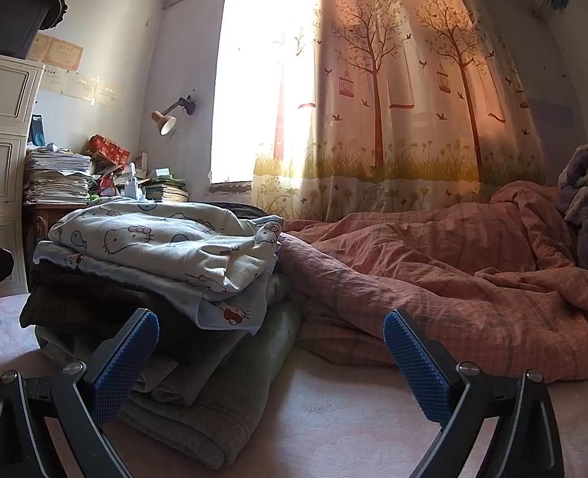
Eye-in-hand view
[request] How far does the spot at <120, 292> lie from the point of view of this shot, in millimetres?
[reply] about 160 millimetres
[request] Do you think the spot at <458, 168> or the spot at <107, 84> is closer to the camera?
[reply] the spot at <458, 168>
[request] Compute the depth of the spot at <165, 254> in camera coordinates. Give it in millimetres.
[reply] about 180 millimetres
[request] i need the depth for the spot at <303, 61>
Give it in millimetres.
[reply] about 1123 millimetres
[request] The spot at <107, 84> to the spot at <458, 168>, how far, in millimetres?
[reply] about 2099 millimetres
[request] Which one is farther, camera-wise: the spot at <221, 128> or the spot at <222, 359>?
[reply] the spot at <221, 128>
